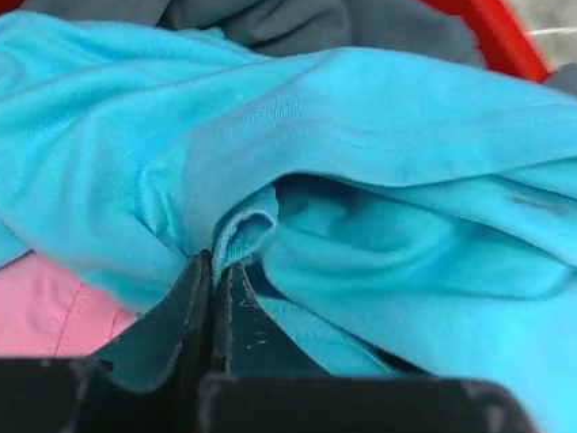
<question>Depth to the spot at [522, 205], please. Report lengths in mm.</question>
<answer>152 millimeters</answer>
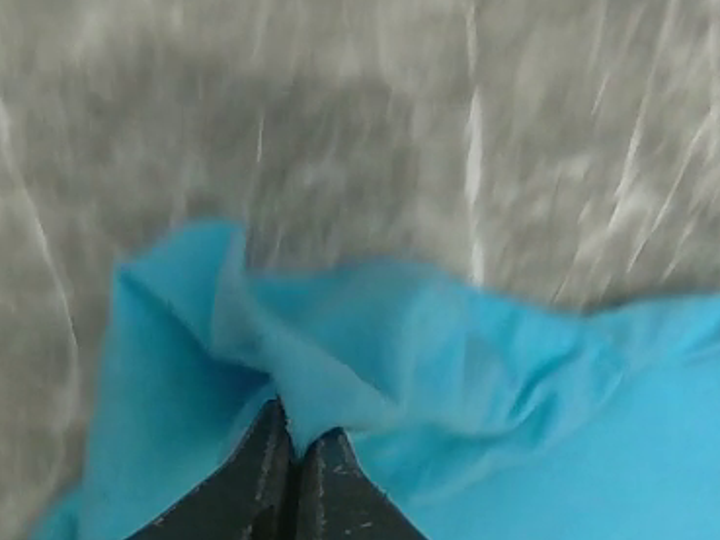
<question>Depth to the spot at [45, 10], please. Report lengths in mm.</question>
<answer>182 millimeters</answer>
